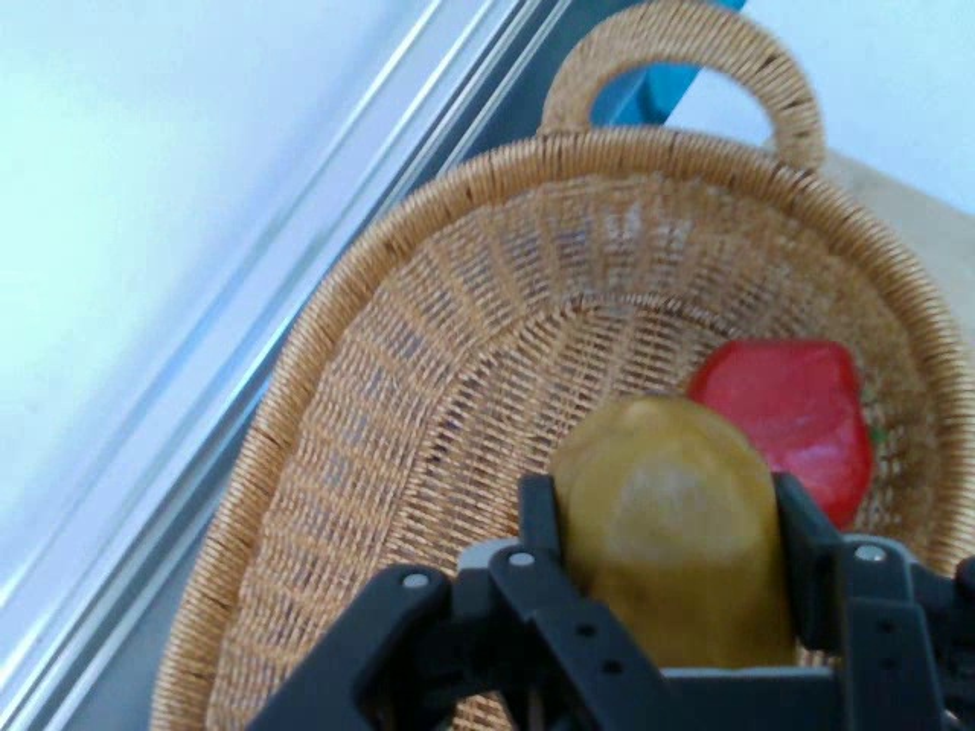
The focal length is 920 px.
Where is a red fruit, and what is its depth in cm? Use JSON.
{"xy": [792, 411], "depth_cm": 32.5}
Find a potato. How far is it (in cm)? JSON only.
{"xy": [671, 533], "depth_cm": 15.3}
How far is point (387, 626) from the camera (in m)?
0.120
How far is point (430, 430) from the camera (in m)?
0.420
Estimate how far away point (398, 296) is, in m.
0.397
